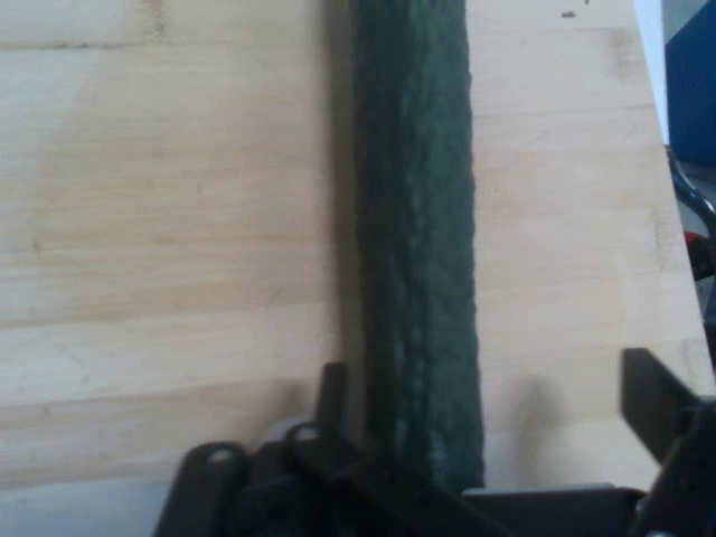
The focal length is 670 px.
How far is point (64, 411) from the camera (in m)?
0.20
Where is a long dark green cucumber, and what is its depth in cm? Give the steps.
Position in the image: (411, 75)
Opposite edges: (361, 247), (472, 242)
Size in the image = √((472 - 361)² + (247 - 242)²) = 111 px
Real size ≈ 3.3 cm
Depth = focal length · real size / size in the image = 670 · 3.3 / 111 = 19.9 cm
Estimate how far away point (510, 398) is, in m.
0.22
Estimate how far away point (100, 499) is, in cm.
19.8
